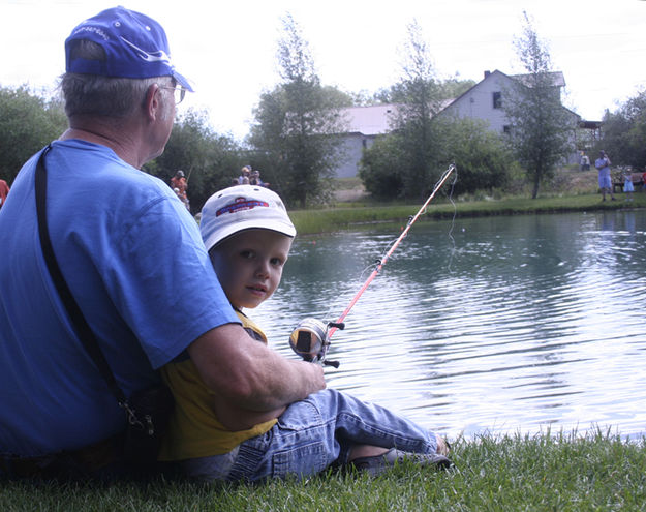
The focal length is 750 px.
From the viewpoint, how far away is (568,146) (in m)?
36.3

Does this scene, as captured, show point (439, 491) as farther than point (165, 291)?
Yes

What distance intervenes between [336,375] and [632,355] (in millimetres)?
2182

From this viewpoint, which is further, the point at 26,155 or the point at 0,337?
the point at 26,155

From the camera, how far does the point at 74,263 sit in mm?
1904

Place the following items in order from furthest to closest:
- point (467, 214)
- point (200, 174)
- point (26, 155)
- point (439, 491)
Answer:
point (200, 174) → point (26, 155) → point (467, 214) → point (439, 491)

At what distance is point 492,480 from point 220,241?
3.72 feet

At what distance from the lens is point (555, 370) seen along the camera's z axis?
5.30m

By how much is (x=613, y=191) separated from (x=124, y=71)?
29392 mm

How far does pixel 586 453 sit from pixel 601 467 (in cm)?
18

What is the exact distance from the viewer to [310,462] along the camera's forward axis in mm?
2344

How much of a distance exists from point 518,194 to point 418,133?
246 inches

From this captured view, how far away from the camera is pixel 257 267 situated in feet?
8.17

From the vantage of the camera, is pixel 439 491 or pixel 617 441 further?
pixel 617 441

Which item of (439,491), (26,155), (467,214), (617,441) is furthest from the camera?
(26,155)

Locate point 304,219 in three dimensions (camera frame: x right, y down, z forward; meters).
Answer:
(-0.67, -1.30, 27.02)

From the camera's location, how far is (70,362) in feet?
6.47

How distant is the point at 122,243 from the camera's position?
188 centimetres

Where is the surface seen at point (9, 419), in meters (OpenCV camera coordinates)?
(-0.86, 0.45, 2.06)

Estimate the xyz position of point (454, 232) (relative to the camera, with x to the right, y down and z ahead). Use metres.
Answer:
(3.68, -0.67, 21.11)

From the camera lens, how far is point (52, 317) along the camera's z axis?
1.94 meters

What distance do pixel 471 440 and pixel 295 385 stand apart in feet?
4.93

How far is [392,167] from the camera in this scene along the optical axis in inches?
1743
